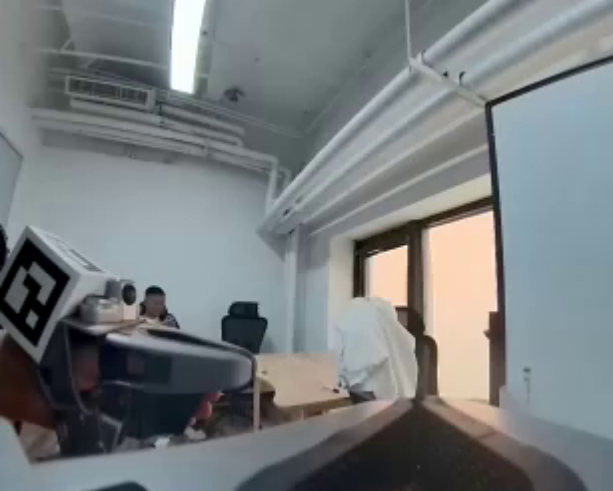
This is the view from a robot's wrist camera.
The direct distance between point [546, 222] and the ceiling strip light at pixel [190, 26] works out to 2.25 meters.
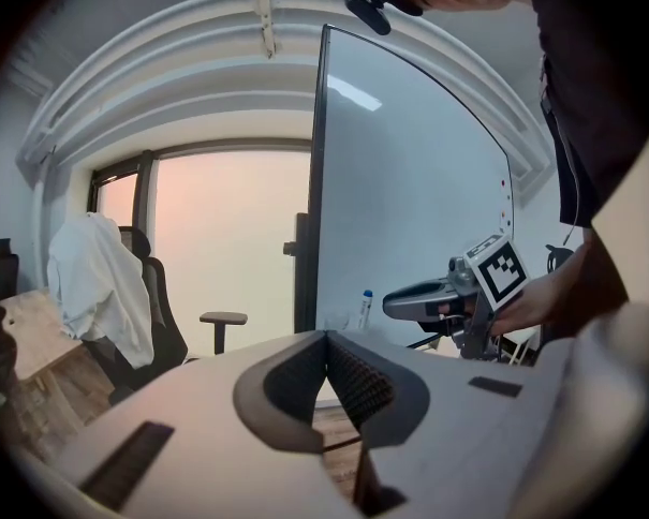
The direct distance between the marker at pixel [365, 307] and point [304, 347] works out to 0.20 meters.
